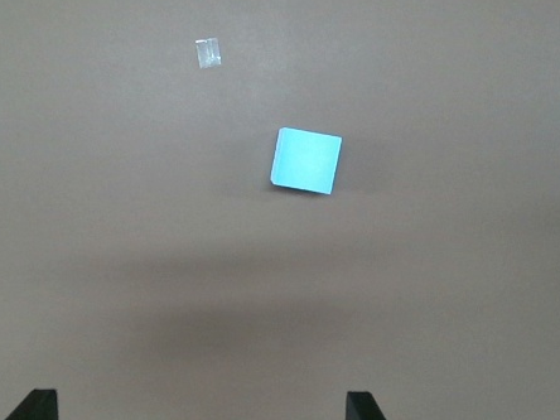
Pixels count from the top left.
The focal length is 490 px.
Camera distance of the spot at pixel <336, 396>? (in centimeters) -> Looks like 61.1cm.
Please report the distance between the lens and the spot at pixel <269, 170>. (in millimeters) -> The depth is 558mm.
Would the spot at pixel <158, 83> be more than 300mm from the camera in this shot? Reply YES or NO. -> YES
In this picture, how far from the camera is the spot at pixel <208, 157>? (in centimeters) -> 54.9cm.
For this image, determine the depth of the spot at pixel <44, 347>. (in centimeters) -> Estimated at 56.8cm.
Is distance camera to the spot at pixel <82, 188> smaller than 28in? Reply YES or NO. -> YES
